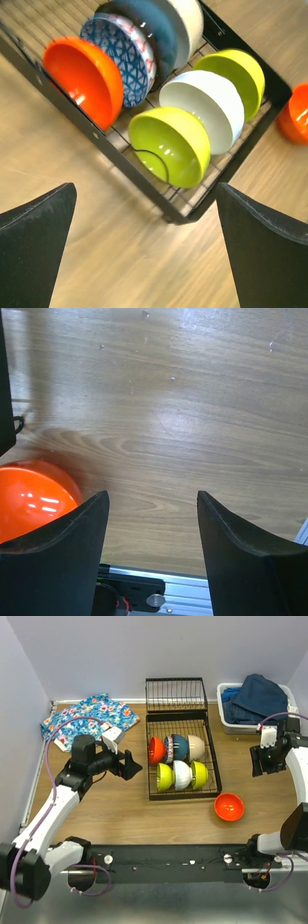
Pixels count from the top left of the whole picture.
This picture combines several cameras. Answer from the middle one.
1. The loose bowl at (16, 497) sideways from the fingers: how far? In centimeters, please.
15.3 cm left, more or less.
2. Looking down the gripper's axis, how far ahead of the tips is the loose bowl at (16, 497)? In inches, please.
Around 2.7 in to go.
